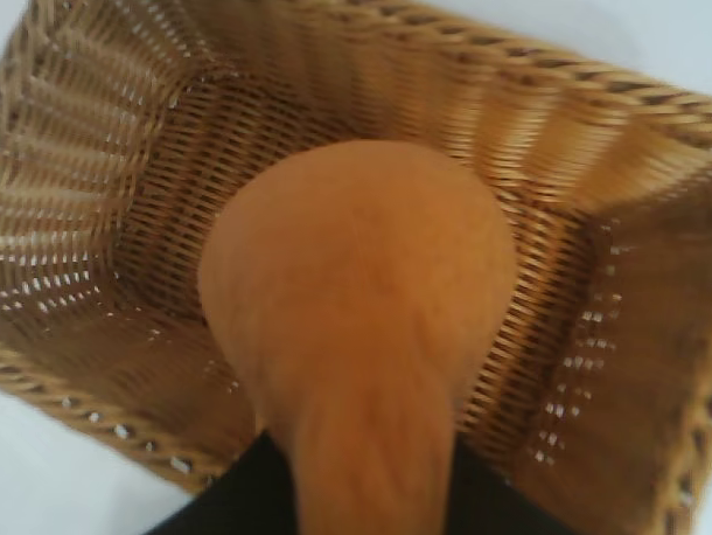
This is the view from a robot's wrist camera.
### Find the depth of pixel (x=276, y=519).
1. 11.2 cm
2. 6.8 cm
2.

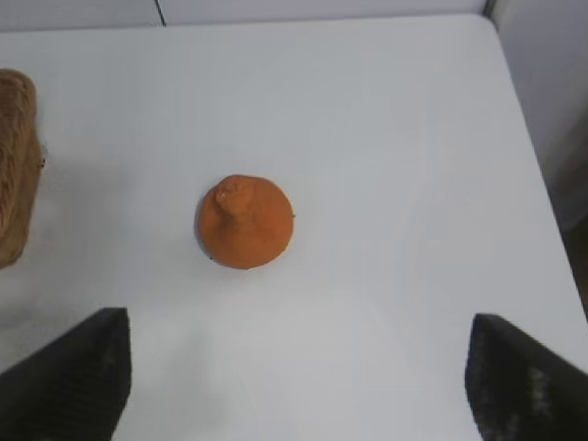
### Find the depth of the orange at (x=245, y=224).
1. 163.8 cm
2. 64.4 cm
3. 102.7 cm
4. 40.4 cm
4.

